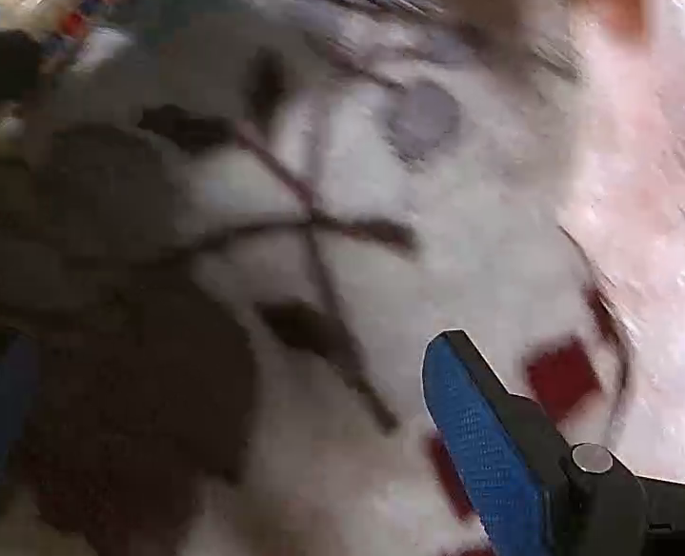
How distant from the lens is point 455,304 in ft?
0.514

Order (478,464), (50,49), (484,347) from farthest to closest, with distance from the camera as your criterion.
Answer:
(484,347), (50,49), (478,464)

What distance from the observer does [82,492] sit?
5.98 inches

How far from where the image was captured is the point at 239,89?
17.6cm

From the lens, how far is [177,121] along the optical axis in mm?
176

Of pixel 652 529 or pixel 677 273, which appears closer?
pixel 652 529

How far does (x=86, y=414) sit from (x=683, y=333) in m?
0.162

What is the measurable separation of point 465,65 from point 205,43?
0.087 meters

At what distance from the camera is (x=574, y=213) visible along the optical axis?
0.520 feet

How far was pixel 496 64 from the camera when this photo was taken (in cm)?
17.3

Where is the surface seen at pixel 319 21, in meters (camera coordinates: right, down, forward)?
(-0.006, -0.084, 0.180)

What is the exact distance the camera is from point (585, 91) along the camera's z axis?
0.534ft

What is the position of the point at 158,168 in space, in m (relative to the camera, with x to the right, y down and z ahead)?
(-0.056, -0.033, 0.172)

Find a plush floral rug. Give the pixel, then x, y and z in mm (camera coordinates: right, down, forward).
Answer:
(198, 295), at (-40, 5, 163)

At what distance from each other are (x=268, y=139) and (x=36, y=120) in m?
0.087

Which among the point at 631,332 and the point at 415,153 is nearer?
the point at 631,332

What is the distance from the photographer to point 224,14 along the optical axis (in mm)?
184

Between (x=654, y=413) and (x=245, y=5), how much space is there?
179 mm
